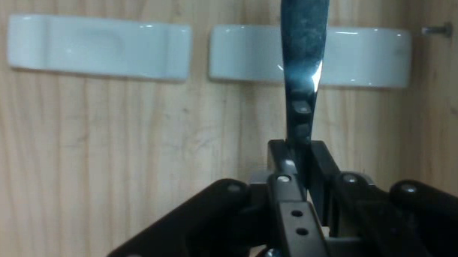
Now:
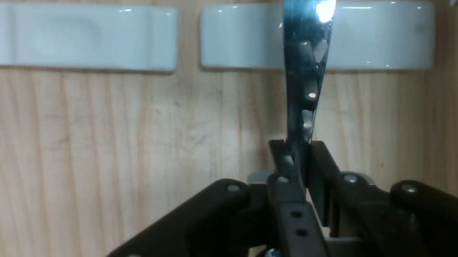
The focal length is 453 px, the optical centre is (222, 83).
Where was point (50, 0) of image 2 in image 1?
[80, 15]
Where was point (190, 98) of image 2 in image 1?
[197, 105]
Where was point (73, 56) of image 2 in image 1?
[97, 64]
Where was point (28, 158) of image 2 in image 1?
[48, 154]
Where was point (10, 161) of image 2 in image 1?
[31, 156]
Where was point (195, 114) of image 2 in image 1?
[201, 120]
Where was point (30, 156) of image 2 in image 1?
[50, 153]
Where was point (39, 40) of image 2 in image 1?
[68, 49]
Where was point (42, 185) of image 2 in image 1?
[59, 179]
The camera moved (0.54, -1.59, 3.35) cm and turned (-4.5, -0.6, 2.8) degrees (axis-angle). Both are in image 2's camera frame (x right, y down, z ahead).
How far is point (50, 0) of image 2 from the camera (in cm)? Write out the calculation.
In image 1: (80, 15)
Lens distortion: small
Corrected for the turn = (80, 15) rotated by (4.5, 0.6, -2.8) degrees = (79, -15)
Shift in x = 79 − 50 = 29 px
Pixels from centre = 79 − 222 = -143 px
Depth = (focal length × move right − pixels from centre × move ahead) ÷ shift = (453 × 0.54 − (-143) × 3.35) ÷ 29 = (244.62 − (-479.05)) ÷ 29 = 723.67 ÷ 29 = 25.0 cm
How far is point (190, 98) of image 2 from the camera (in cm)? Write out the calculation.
In image 1: (197, 105)
Lens distortion: small
Corrected for the turn = (197, 105) rotated by (4.5, 0.6, -2.8) degrees = (202, 70)
Shift in y = 70 − 98 = -28 px
Pixels from centre = 70 − 83 = -13 px
Depth = (focal length × move down − pixels from centre × move ahead) ÷ shift = (453 × (-1.59) − (-13) × 3.35) ÷ (-28) = (-720.27 − (-43.55)) ÷ (-28) = -676.72 ÷ (-28) = 24.2 cm
